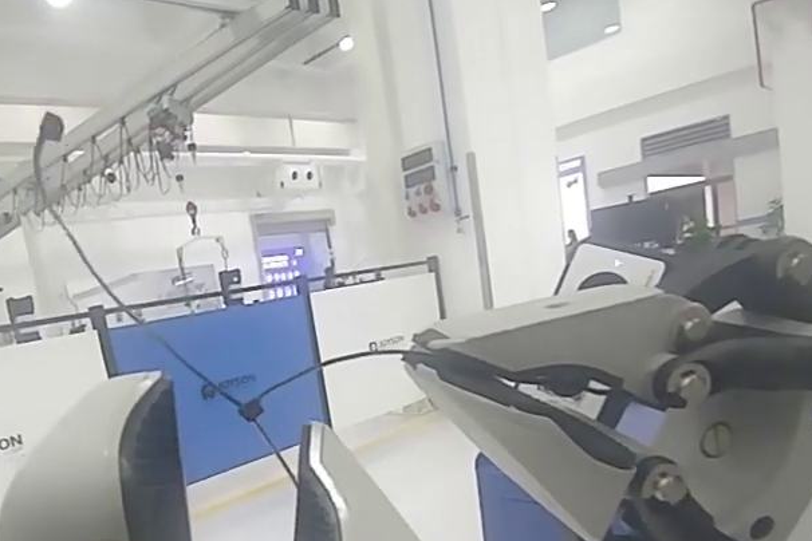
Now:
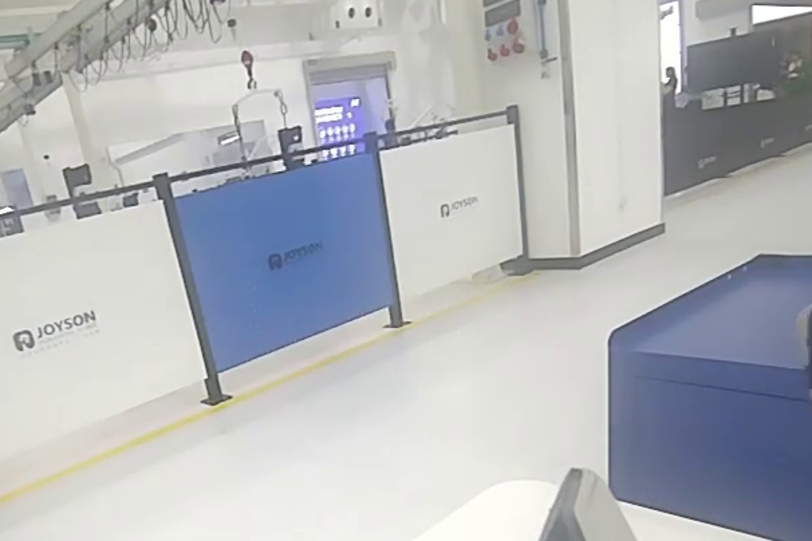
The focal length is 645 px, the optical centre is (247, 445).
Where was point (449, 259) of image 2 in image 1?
[379, 392]
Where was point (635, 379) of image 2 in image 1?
[503, 502]
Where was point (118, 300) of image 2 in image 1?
[51, 426]
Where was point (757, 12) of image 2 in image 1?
[652, 182]
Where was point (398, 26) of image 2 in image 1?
[337, 188]
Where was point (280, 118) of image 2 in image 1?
[222, 261]
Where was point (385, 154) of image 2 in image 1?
[315, 295]
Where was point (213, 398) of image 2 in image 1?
hidden
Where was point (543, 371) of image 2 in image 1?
[470, 502]
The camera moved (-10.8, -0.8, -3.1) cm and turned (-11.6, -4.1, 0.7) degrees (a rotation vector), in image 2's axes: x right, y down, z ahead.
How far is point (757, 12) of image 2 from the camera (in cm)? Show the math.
Match in image 1: (652, 182)
Lens distortion: too large to triangulate
Estimated depth ≈ 503.8 cm
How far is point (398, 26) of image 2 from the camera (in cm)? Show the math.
Match in image 1: (337, 188)
Lens distortion: too large to triangulate
Estimated depth ≈ 519.0 cm
